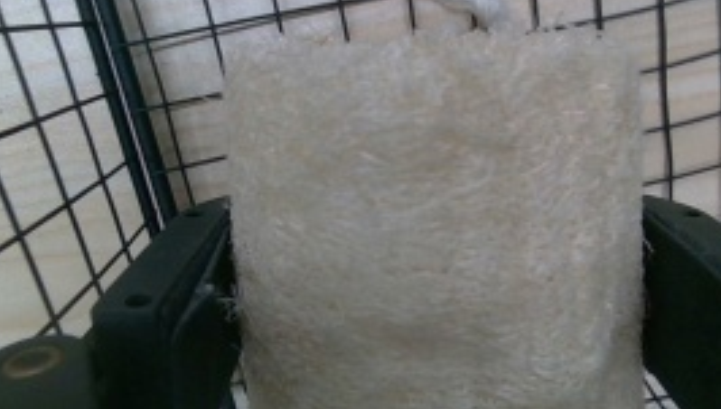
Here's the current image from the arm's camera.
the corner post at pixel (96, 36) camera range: 114 millimetres
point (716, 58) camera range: 120 millimetres
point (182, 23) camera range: 117 millimetres
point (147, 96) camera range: 121 millimetres
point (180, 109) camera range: 122 millimetres
